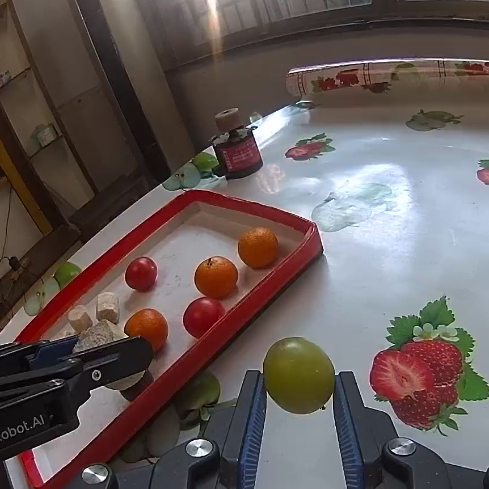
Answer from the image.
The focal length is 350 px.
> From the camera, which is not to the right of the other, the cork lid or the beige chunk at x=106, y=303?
the beige chunk
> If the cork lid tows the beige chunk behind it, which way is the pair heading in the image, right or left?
right
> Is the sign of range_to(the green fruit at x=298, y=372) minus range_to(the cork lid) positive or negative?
negative
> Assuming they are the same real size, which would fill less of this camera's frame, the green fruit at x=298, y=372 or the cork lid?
the cork lid
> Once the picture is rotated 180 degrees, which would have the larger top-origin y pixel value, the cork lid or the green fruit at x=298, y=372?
the cork lid
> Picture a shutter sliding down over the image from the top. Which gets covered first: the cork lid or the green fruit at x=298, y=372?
the cork lid
